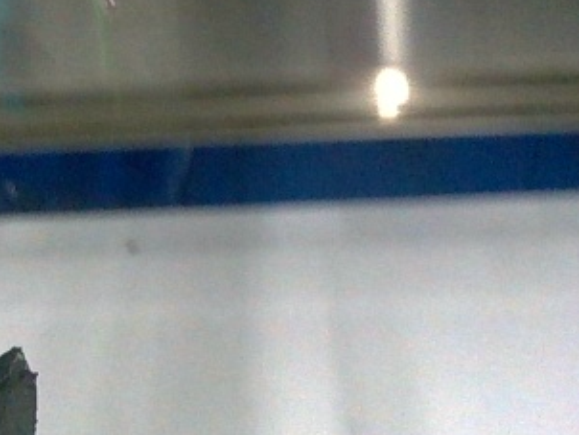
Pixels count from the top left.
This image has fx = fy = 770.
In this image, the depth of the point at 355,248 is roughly 45.2 cm.
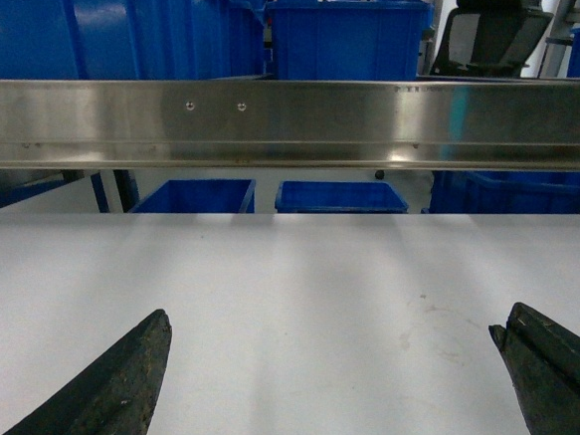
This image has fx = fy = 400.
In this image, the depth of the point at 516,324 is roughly 9.5 cm.
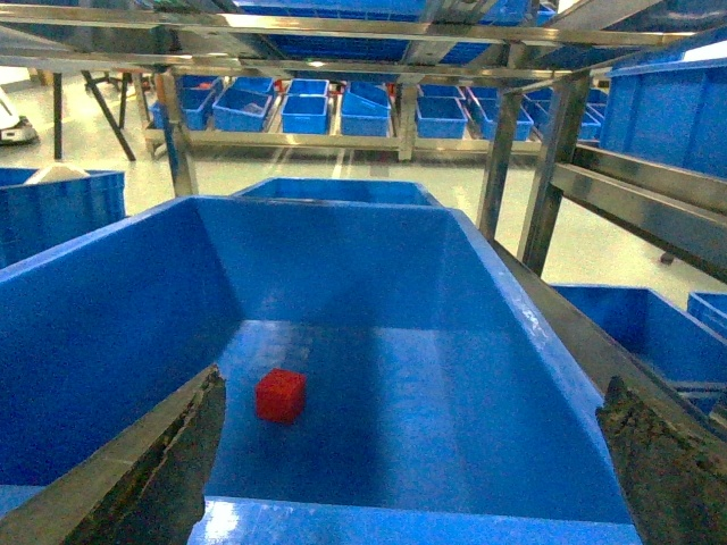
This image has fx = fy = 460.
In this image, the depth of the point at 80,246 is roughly 35.8 cm.
